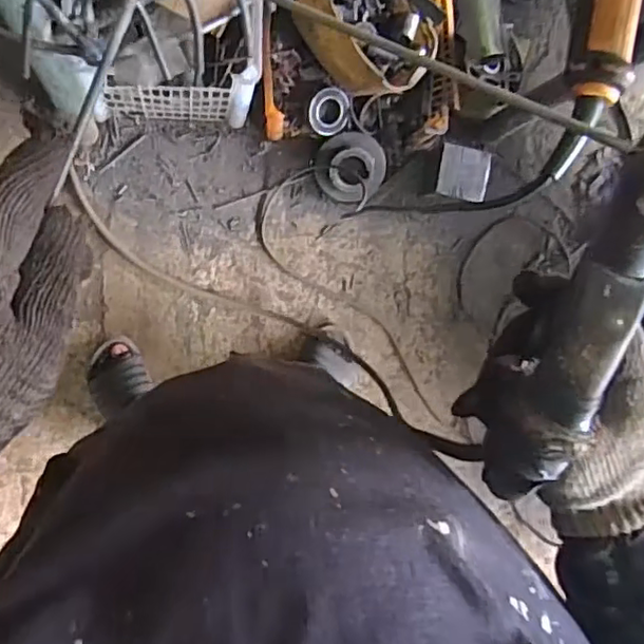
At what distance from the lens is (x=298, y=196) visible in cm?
126.4

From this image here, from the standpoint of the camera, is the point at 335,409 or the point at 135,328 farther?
the point at 135,328

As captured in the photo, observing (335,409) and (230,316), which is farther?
(230,316)

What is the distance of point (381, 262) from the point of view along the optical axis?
1311mm

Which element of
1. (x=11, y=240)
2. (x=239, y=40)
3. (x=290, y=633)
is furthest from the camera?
(x=239, y=40)

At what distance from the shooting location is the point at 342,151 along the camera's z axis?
3.978 feet

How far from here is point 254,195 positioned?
1249 millimetres

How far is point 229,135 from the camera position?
122.3 centimetres

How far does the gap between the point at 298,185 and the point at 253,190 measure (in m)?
0.09

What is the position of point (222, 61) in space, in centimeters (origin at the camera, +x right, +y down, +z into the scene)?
(-17.1, -44.7, 106.0)

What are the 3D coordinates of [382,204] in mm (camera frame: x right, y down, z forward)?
(122, -240, 1295)

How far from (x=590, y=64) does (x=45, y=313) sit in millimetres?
321

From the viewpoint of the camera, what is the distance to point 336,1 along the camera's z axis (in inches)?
42.61

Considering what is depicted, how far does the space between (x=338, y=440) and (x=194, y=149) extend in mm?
1035

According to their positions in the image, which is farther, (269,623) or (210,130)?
(210,130)

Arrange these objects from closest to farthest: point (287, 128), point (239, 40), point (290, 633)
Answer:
point (290, 633) < point (239, 40) < point (287, 128)

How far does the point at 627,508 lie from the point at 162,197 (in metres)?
1.06

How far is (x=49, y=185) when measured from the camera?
27.8 centimetres

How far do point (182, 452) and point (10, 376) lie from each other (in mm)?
81

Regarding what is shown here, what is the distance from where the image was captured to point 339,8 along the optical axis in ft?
3.54

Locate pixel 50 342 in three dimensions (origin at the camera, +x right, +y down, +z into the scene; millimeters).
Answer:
(-117, 9, 271)

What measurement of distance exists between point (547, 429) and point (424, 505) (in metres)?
0.06

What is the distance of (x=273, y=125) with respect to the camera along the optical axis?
1138 millimetres
